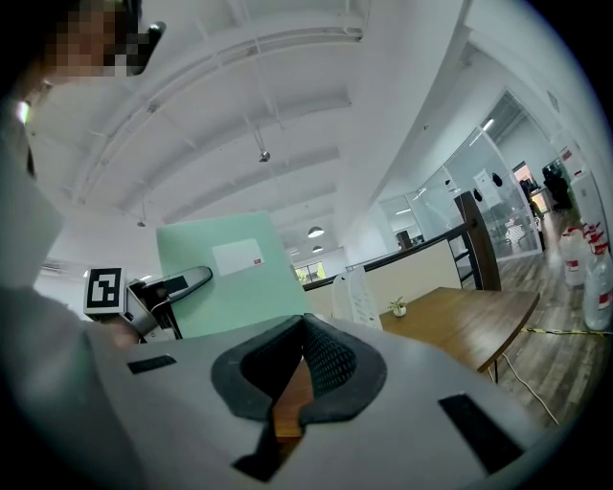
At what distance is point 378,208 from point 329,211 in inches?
106.12

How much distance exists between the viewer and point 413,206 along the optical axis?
361.5cm

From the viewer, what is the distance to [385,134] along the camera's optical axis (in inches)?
60.04

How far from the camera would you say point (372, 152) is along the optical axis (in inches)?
78.76

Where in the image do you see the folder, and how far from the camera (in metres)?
(231, 278), 0.231 metres

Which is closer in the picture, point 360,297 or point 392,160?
point 360,297

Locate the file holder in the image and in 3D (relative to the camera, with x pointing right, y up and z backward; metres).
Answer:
(356, 300), at (0.159, -0.180, -0.418)

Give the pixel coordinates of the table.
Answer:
(460, 321)

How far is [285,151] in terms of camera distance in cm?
280.3

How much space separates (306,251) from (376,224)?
474.5cm

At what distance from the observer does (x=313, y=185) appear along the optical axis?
13.598 ft

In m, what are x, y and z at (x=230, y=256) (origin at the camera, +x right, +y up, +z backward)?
(-0.137, -0.027, -0.245)

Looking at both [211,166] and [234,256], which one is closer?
[234,256]

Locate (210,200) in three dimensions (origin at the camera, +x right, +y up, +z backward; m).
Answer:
(-2.565, 1.126, -3.403)

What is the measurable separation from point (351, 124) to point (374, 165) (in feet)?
3.159

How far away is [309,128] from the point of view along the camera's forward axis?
2.388 metres

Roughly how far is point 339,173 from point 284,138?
1.894 m

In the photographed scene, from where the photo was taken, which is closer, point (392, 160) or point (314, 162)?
point (392, 160)

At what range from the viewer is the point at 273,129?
6.766 ft

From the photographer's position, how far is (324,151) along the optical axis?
10.094ft
